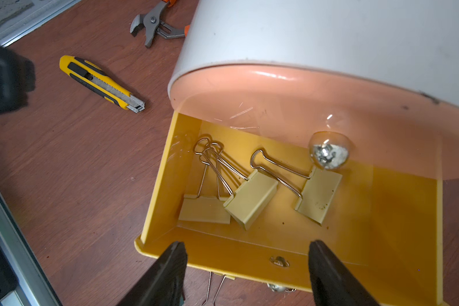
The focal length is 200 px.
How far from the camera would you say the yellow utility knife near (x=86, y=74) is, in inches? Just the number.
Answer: 12.0
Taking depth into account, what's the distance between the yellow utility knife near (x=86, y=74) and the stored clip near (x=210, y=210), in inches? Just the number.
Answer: 10.9
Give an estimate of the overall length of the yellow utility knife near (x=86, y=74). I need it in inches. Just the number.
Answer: 5.8
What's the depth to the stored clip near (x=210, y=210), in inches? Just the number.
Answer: 10.4
